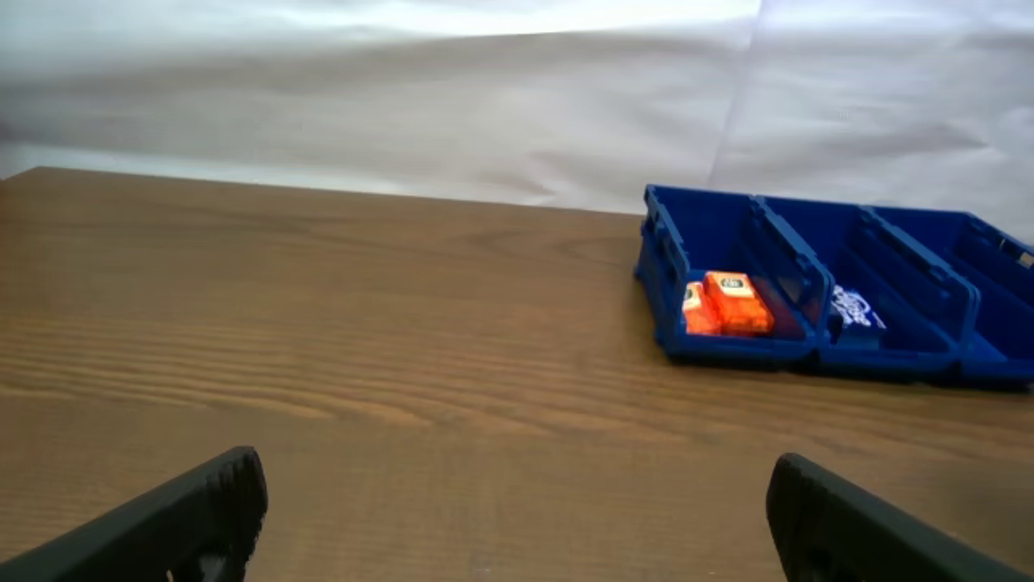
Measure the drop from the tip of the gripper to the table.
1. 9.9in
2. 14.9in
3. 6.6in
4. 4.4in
3
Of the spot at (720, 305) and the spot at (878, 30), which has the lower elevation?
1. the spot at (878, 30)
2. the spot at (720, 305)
2
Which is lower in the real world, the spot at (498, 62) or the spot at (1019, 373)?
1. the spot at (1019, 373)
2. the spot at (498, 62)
1
